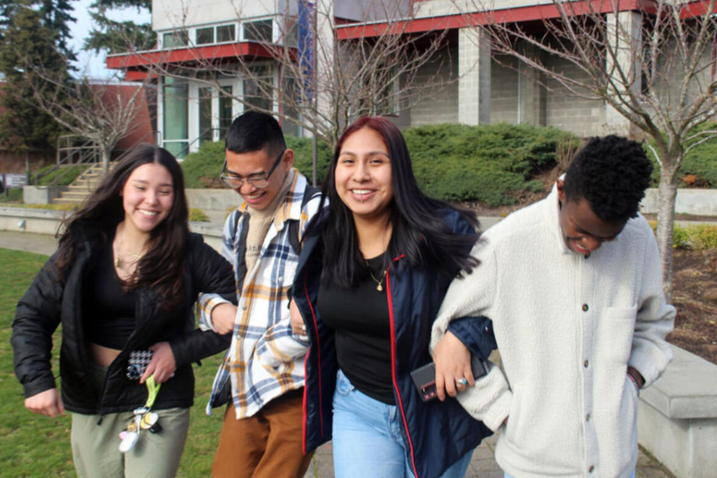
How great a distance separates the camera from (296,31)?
1077 cm

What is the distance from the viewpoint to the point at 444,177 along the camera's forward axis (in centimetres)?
1559

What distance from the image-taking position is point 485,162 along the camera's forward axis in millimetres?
15518

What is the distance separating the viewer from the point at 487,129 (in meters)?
16.2

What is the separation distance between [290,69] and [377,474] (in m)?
6.27

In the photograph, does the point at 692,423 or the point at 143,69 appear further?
the point at 143,69

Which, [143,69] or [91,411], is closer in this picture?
[91,411]

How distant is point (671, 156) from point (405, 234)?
168 inches

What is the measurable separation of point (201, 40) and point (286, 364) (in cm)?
2338

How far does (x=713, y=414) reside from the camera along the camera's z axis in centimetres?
371

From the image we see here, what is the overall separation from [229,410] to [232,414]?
0.17ft

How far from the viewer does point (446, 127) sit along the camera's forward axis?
16.8 m

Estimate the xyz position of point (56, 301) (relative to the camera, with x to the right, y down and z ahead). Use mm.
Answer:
(-1267, 264, 2813)

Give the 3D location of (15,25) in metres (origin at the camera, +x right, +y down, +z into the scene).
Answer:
(-15.47, -9.61, 30.24)

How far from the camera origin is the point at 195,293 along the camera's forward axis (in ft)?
10.1

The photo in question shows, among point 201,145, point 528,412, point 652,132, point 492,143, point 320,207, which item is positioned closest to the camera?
point 528,412

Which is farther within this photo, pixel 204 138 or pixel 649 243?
pixel 204 138

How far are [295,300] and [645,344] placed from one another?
130 centimetres

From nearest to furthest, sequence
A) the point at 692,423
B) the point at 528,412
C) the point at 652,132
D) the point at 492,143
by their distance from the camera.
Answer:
the point at 528,412 < the point at 692,423 < the point at 652,132 < the point at 492,143

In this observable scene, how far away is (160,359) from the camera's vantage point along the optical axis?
288cm

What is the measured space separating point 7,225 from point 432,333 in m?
17.1

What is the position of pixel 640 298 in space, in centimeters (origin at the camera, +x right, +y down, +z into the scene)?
(94, 20, 225)

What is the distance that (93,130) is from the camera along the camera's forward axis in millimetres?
17995
